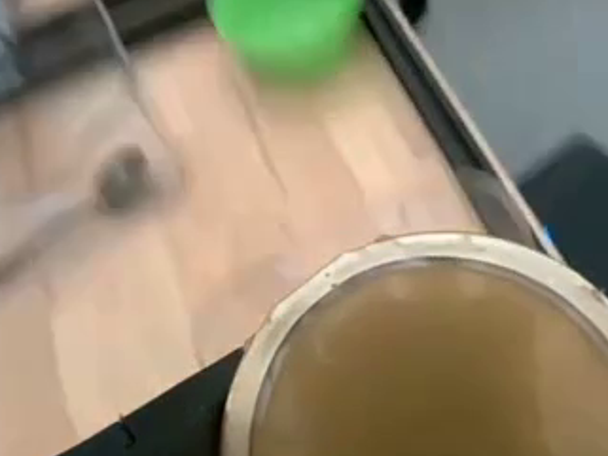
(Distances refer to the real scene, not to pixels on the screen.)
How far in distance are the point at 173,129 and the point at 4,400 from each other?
0.760 ft

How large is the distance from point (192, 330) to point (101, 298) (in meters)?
0.08

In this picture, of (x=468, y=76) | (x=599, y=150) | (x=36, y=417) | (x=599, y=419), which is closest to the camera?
(x=599, y=419)

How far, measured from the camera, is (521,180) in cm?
81.6

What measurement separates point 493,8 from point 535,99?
0.33 metres

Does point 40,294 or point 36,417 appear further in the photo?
point 40,294

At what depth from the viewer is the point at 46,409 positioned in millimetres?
414

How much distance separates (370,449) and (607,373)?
3.2 cm

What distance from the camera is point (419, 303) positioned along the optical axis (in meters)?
0.08

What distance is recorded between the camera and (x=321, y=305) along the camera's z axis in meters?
0.08

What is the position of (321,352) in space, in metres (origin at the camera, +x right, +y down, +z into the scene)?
(0.002, 0.017, 0.082)

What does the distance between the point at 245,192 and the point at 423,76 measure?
6.24 inches

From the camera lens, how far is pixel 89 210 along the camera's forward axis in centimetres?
48.6

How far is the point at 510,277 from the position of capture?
80 mm

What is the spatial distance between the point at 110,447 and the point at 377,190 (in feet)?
1.24

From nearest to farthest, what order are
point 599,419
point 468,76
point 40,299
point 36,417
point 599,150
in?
point 599,419 → point 36,417 → point 40,299 → point 599,150 → point 468,76

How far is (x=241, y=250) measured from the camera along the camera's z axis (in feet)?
1.44

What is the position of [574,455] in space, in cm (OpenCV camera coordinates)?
(3.4, 2.8, 7.1)

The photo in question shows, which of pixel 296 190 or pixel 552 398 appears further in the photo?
pixel 296 190

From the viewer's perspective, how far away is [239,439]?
0.08 m

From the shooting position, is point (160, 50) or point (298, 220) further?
point (160, 50)

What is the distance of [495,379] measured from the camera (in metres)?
0.08

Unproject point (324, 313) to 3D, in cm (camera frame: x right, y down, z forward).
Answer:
(0.3, 1.2, 8.3)
